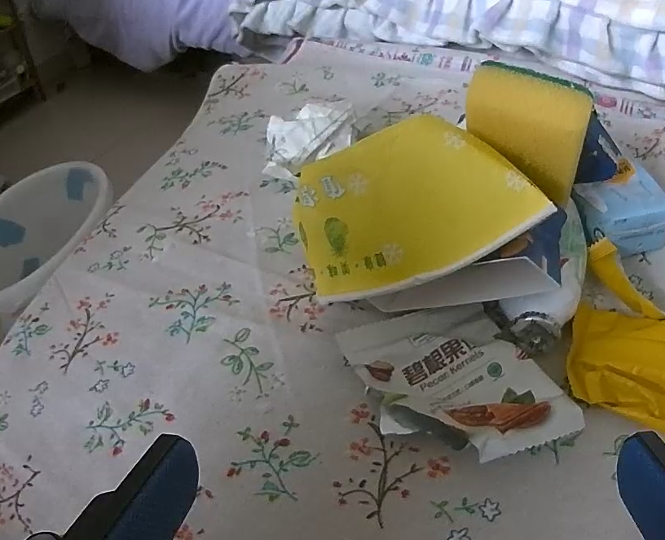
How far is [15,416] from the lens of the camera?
0.25 meters

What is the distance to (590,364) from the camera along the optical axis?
0.21 metres

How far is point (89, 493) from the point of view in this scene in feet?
0.69

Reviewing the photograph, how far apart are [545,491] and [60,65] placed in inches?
79.92

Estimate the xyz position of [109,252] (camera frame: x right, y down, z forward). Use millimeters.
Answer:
(-162, -14, 338)

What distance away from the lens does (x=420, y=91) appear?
444 mm

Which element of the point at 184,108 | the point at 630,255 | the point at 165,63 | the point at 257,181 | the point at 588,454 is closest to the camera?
the point at 588,454

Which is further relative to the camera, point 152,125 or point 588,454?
point 152,125

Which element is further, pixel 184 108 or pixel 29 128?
pixel 29 128

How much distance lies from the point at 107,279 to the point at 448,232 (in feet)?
0.75

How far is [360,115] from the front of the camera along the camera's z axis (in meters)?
0.42

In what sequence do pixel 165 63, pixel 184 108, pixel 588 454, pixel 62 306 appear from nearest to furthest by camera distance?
pixel 588 454 → pixel 62 306 → pixel 165 63 → pixel 184 108

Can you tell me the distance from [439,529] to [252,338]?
13.9 cm

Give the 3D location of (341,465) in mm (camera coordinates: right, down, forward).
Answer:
(2, 86, 211)

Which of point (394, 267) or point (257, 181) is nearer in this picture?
point (394, 267)

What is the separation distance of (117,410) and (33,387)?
0.07m

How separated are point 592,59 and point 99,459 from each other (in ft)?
1.57

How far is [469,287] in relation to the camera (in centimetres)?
22.9

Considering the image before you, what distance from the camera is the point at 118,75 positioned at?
1.54 meters

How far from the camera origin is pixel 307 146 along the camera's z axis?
0.35 m

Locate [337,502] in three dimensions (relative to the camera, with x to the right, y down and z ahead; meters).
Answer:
(0.000, 0.099, 0.199)

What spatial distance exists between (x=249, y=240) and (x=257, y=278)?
1.46 inches

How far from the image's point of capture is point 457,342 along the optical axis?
23.2cm
